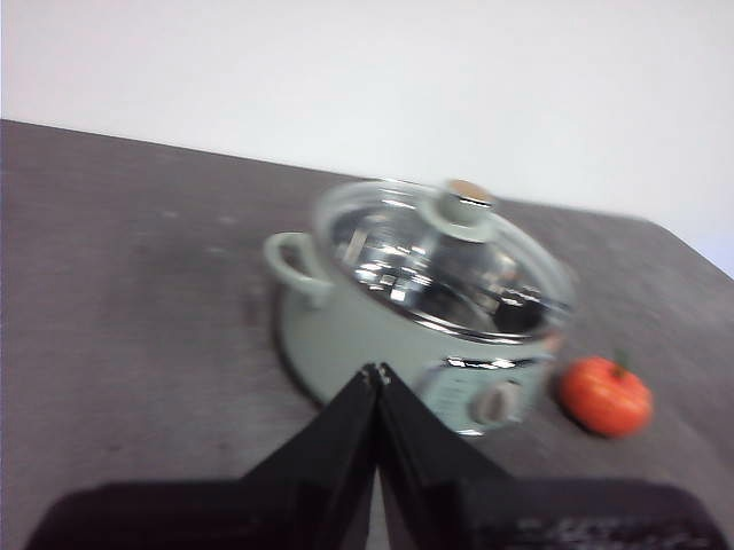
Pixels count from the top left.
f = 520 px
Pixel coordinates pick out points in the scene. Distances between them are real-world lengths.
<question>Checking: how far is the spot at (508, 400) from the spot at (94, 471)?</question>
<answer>0.290m</answer>
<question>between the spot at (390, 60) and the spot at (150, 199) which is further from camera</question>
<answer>The spot at (390, 60)</answer>
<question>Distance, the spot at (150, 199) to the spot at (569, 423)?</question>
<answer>0.539m</answer>
